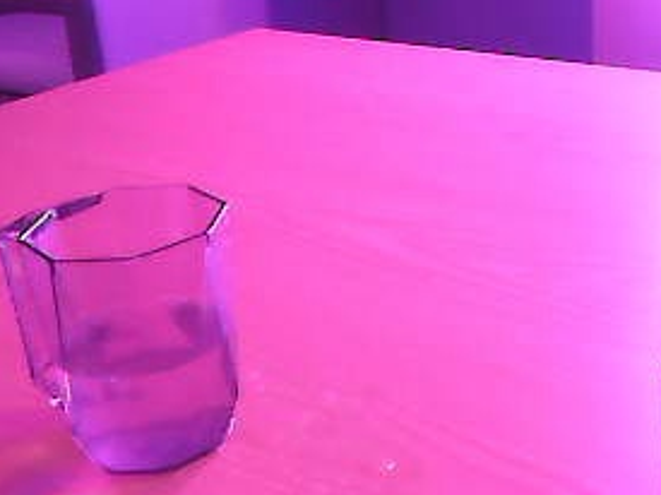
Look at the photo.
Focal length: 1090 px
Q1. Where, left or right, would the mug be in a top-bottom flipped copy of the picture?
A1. left

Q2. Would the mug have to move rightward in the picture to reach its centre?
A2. yes

